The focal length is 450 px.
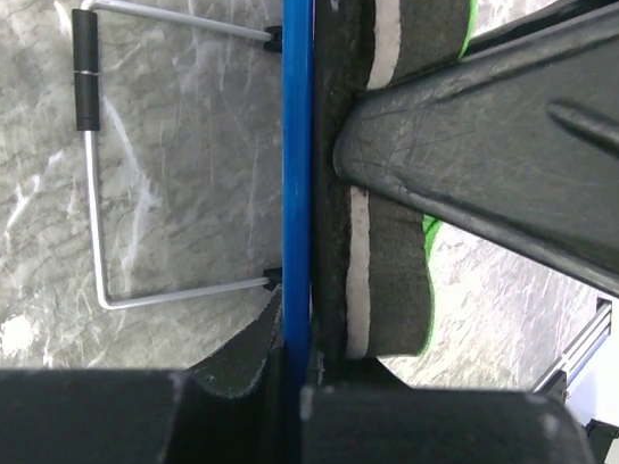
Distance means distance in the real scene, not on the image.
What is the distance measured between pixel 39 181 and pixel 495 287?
0.45m

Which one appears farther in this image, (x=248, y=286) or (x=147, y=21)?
(x=248, y=286)

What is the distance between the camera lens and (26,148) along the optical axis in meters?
0.21

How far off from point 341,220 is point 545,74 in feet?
0.14

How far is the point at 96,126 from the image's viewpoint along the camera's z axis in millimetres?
220

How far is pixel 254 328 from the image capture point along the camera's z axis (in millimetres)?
103

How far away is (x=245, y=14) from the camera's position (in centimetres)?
25.9

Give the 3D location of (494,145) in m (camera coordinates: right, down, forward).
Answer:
(0.031, -0.015, 0.074)

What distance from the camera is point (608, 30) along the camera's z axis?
0.07 meters

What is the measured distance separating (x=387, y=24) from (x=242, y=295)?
9.58 inches

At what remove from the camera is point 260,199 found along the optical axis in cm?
28.7

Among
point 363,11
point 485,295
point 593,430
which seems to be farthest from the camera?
point 593,430

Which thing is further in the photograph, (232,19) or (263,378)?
(232,19)

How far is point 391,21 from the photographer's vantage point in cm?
6.7

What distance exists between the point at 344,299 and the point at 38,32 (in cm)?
20.2

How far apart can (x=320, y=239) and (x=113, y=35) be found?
0.20 meters

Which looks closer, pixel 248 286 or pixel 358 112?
pixel 358 112

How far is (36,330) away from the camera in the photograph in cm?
22.3

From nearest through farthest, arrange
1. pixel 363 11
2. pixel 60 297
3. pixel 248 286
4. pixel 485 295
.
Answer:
pixel 363 11
pixel 60 297
pixel 248 286
pixel 485 295

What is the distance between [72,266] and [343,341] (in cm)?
19.0

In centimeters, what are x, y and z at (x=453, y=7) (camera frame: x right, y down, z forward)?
(2.2, -3.4, 6.7)

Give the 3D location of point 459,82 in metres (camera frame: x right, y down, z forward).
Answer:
(0.024, -0.024, 0.071)

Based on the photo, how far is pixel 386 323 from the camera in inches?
3.16
